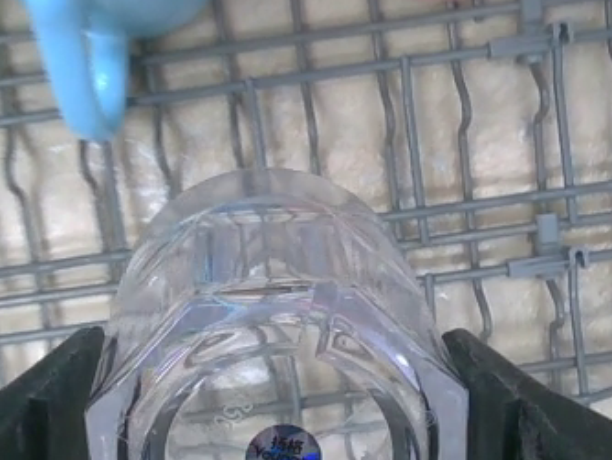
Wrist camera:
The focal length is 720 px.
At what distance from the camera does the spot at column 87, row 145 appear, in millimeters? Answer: about 283mm
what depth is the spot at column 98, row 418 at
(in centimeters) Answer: about 11.1cm
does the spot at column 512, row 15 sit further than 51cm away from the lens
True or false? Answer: false
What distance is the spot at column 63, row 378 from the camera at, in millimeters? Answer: about 112mm
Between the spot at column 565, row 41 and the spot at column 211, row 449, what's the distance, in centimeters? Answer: about 22.4cm
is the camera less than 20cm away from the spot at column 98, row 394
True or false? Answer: true
